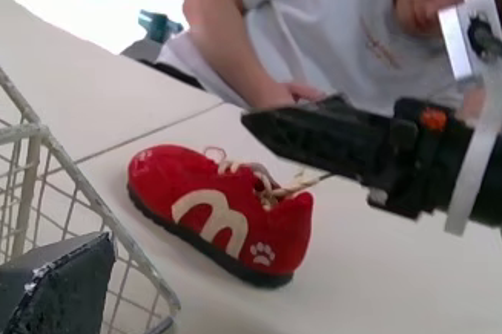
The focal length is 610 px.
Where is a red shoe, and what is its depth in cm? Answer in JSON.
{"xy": [227, 209], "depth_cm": 40.7}
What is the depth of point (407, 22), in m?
0.997
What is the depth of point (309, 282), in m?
0.443
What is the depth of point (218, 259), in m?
0.413
